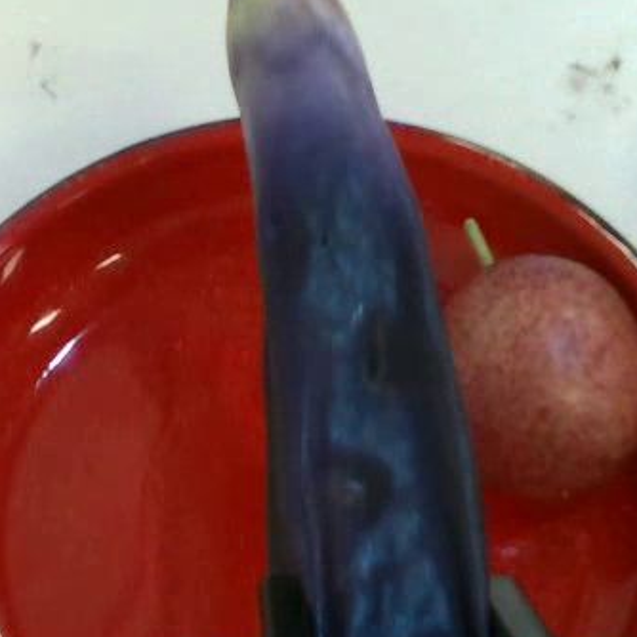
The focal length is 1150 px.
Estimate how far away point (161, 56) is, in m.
0.42
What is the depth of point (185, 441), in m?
0.36
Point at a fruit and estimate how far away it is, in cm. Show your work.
Position in the image: (552, 378)
Opposite edges: (528, 255), (583, 489)
Size in the image = √((583 − 528)² + (489 − 255)²) = 240 px
Physical size ≈ 6.4 cm
Depth = focal length × physical size / size in the image = 1150 × 6.4 / 240 = 30.7 cm
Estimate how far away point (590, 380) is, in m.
0.29
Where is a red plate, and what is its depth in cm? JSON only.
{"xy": [86, 502], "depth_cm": 36.0}
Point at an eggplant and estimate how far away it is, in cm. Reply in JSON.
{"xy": [363, 462], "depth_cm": 17.4}
